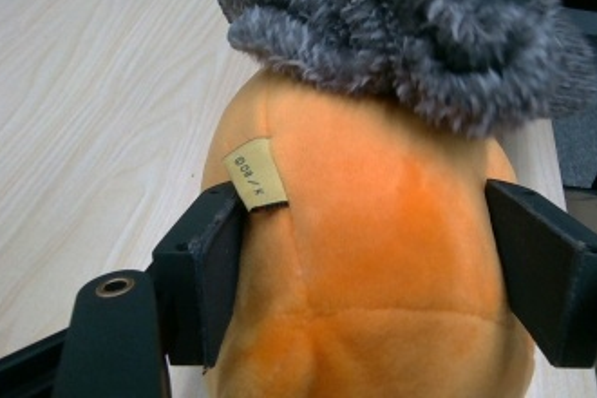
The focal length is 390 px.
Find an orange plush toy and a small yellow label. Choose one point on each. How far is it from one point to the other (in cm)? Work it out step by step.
Orange plush toy: pixel (373, 263), depth: about 7.7 cm
Small yellow label: pixel (255, 174), depth: about 8.3 cm
Offset across the image: about 3.0 cm
Depth offset = 8.3 - 7.7 = 0.6 cm
Straight-line distance = sqrt(offset across the image^2 + depth offset^2) = sqrt(3.0^2 + 0.6^2) = 3.1 cm
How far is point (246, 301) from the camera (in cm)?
8.3
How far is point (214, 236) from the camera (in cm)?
7.4
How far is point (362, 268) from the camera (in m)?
0.076
